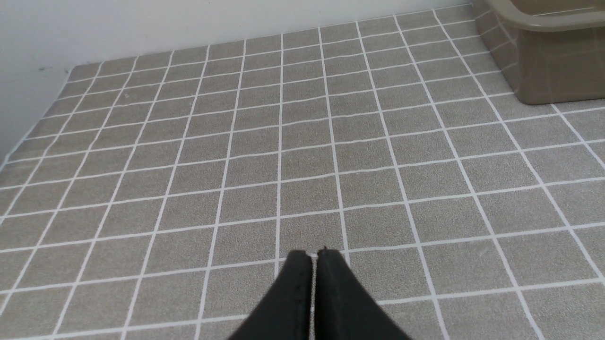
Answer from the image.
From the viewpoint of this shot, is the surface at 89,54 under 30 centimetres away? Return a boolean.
false

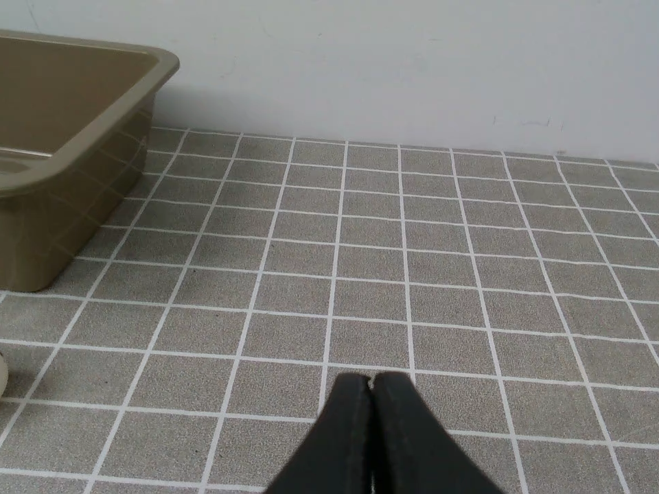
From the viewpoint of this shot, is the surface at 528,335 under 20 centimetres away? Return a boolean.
false

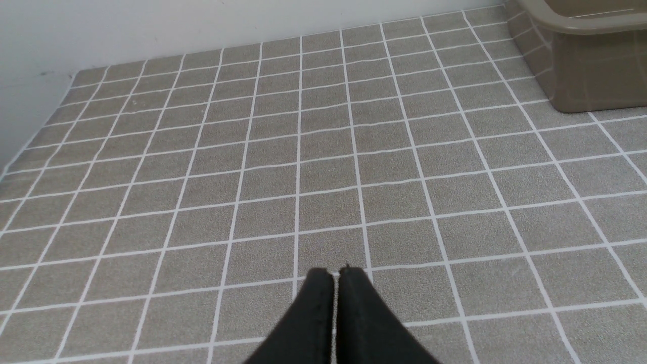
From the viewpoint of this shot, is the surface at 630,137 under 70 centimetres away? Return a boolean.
true

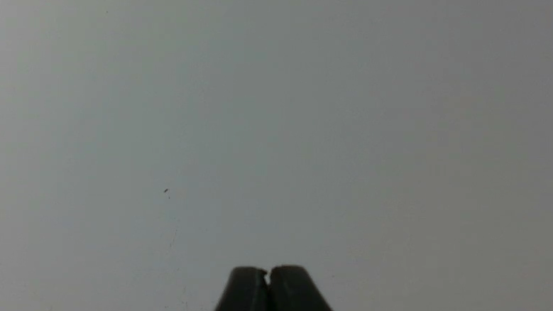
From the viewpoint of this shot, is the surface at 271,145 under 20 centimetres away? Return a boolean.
false

